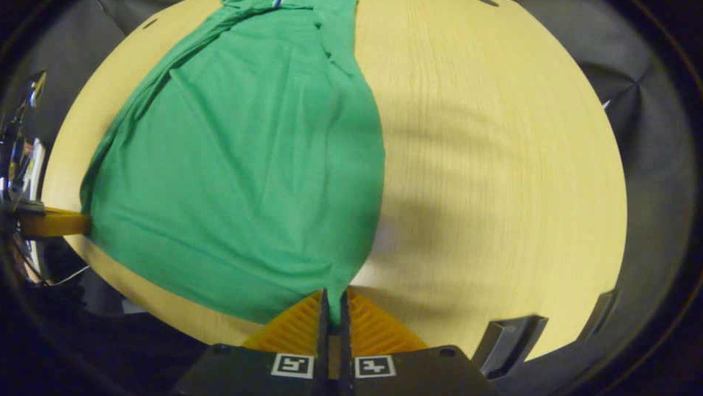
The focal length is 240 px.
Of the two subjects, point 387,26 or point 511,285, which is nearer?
point 511,285

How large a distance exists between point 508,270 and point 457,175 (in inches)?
3.97

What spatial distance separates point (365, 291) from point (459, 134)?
15.9 centimetres

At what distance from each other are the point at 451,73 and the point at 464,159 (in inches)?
4.25

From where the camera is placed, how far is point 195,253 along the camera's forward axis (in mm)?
164

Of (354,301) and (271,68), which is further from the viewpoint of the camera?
(271,68)

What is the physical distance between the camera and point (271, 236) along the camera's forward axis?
0.530ft

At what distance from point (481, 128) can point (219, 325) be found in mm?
308

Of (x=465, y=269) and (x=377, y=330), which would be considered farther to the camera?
(x=465, y=269)

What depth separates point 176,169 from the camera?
177 millimetres

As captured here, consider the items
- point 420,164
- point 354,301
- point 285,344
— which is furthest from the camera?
point 420,164

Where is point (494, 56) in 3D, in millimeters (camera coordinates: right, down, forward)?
(173, -186, 191)

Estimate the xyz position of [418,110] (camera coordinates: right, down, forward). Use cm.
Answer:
(5.7, -8.2, 17.9)

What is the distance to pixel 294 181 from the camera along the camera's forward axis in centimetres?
16.7

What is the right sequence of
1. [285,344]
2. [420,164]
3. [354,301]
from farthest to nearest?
[420,164] > [354,301] > [285,344]

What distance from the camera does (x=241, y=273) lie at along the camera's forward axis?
0.160 meters

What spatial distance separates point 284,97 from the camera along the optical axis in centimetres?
18.0

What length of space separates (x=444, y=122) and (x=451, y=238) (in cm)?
10.6

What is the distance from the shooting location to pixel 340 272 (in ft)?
0.507

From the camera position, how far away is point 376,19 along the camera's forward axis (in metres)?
0.212

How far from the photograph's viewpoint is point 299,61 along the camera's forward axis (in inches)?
7.34

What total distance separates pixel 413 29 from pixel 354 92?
15.6cm

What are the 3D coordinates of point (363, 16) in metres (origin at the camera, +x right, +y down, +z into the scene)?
(0.021, -0.260, 0.213)
